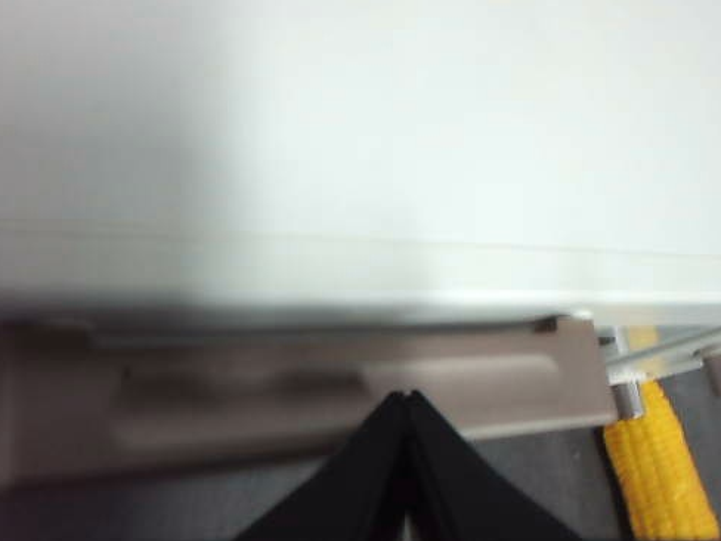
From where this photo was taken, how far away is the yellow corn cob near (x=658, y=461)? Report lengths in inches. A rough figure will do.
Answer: Approx. 14 in
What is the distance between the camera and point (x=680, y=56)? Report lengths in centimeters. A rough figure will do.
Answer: Approx. 21 cm
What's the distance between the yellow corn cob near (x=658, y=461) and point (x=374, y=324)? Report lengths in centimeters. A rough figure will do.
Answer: Approx. 29 cm
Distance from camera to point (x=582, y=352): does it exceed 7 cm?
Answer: Yes
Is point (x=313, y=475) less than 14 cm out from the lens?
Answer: Yes
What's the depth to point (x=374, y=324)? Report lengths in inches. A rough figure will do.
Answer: Approx. 6 in
